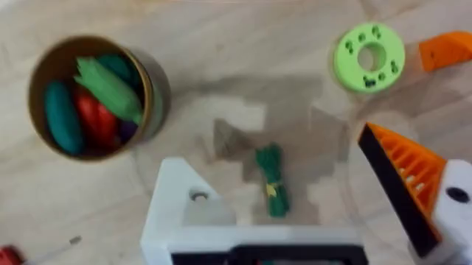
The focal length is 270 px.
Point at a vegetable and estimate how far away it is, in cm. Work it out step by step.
Position in the image: (274, 180)
Edges: (266, 146), (278, 217)
Apparent size = √((278 − 266)² + (217 − 146)²) = 72 px
Actual size ≈ 10.1 cm
Distance = focal length × actual size ÷ apparent size = 270 × 10.1 ÷ 72 = 37.9 cm
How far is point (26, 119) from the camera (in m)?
0.420
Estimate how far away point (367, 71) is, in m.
0.384
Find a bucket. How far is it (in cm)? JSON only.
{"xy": [94, 94], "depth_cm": 31.9}
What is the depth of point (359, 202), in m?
0.386
